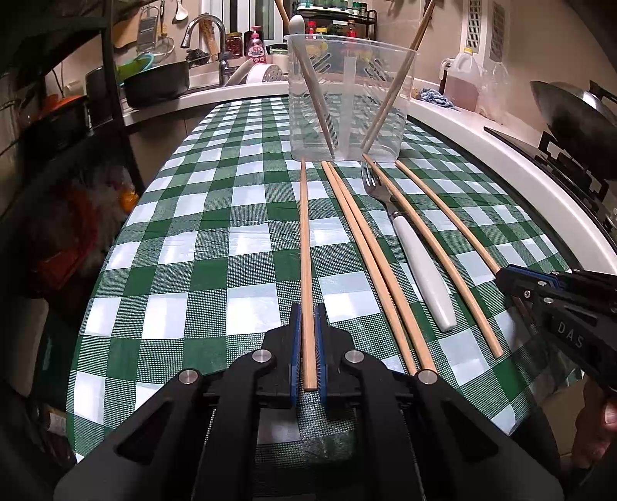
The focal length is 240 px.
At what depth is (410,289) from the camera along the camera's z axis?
0.461 ft

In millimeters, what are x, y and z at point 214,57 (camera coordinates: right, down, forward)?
(-429, -876, 742)

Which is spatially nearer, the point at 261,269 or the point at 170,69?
the point at 261,269

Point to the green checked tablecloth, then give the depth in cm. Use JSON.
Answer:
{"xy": [193, 251], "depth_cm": 16.1}

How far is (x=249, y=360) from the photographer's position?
72mm

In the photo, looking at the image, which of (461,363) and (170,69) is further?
(170,69)

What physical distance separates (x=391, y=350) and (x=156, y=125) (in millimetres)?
825

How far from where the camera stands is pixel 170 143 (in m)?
0.619

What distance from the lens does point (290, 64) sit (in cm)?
18.9

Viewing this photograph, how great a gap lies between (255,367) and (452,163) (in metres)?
0.378

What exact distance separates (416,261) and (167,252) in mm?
182

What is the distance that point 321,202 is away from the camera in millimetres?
206

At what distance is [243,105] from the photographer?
0.536 m

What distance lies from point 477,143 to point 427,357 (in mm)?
359

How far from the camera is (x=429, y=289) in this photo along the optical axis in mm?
132

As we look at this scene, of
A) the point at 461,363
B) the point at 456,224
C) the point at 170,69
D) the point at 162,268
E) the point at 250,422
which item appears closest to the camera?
the point at 250,422

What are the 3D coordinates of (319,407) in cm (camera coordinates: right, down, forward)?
(0.5, 7.4, 9.4)

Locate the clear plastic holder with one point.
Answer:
(349,96)

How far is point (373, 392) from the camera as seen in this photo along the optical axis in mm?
58
